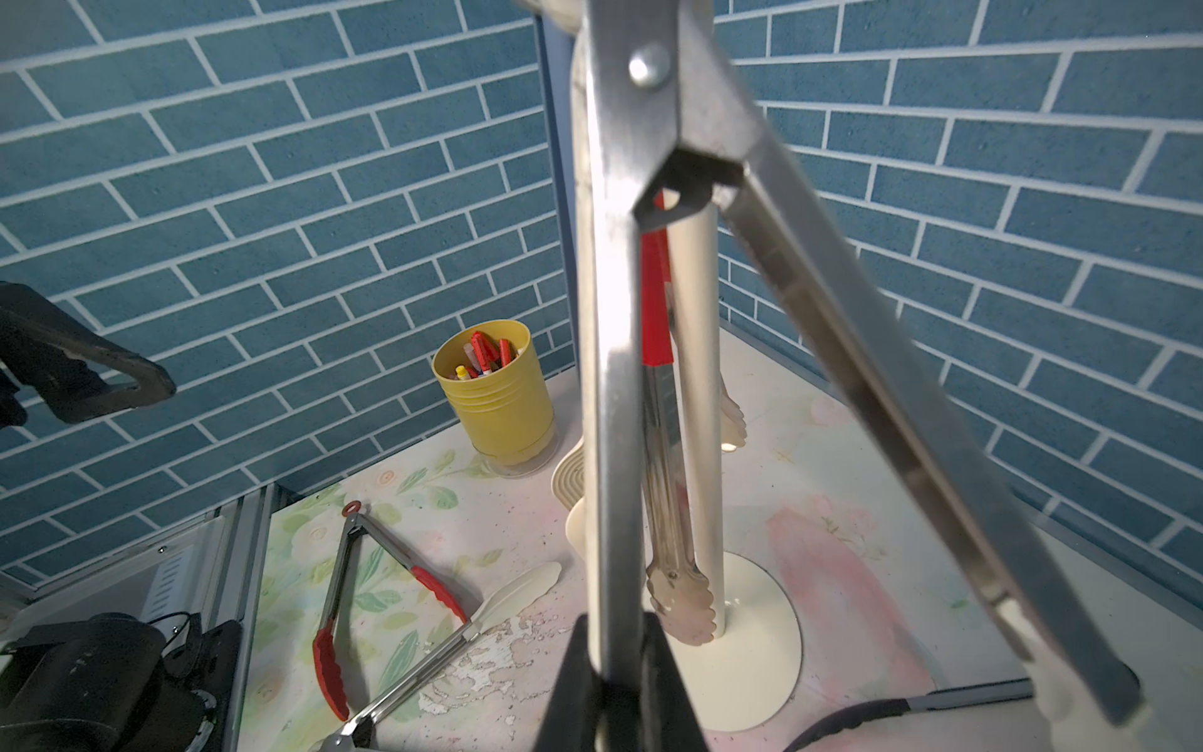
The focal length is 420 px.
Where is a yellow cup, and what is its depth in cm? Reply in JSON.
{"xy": [503, 403], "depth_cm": 47.6}
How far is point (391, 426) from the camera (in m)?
0.67
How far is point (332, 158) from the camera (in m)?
0.48
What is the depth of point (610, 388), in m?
0.07
